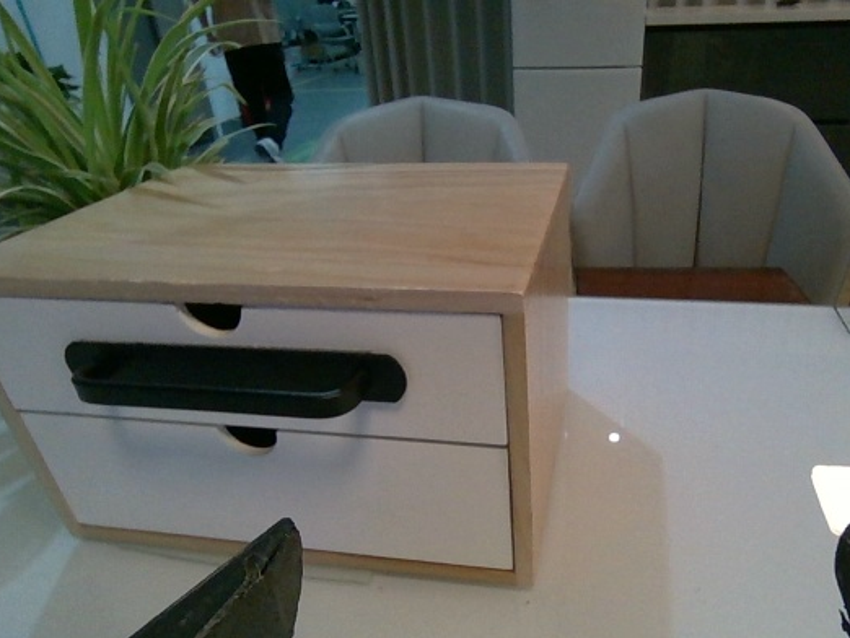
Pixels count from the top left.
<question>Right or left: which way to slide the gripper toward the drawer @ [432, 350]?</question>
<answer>For the drawer @ [432, 350], it's left.</answer>
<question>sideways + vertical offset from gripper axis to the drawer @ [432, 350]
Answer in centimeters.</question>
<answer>It's 5.1 cm left and 7.8 cm down in the gripper's frame.</answer>
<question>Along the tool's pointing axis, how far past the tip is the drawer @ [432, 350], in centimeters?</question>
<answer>23.0 cm ahead.</answer>
